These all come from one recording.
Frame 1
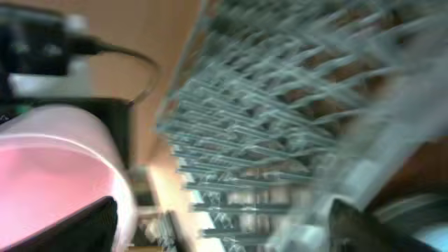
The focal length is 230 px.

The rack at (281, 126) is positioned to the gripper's right.
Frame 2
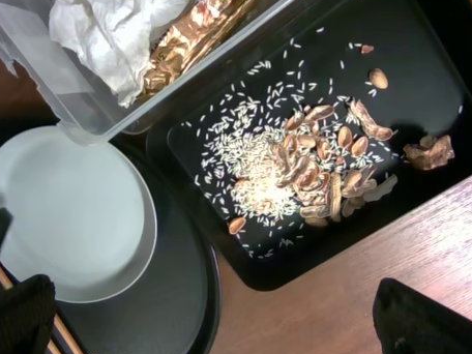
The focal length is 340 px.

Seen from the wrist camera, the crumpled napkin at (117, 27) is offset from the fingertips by 0.077 m left.
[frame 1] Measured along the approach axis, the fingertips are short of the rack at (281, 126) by 0.259 m.
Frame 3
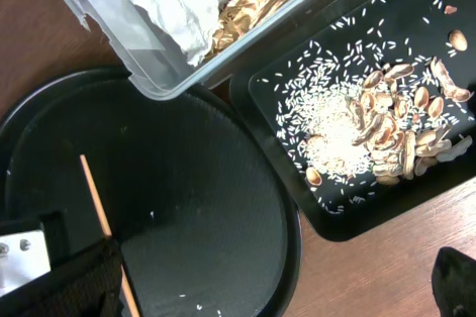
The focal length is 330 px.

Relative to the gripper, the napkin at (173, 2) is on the left.
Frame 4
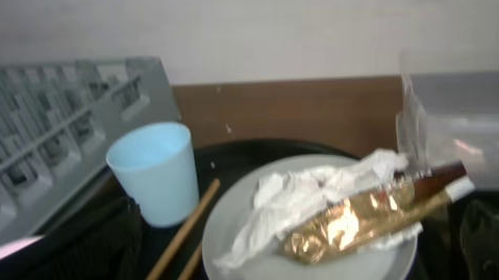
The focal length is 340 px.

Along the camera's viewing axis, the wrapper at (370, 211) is 0.273 m out.
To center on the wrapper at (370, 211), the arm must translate right.
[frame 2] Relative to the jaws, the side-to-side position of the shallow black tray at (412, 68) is 0.180 m right.
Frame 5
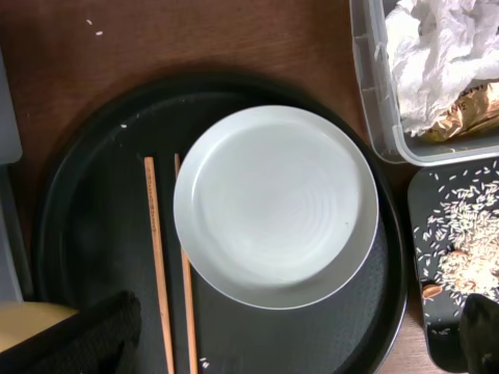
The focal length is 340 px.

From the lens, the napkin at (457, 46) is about 0.260 m away.
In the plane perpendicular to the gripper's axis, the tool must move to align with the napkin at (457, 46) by 0.122 m right and 0.061 m up.
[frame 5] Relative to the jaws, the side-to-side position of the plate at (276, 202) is 0.023 m left.
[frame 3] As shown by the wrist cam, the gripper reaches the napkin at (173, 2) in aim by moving up.
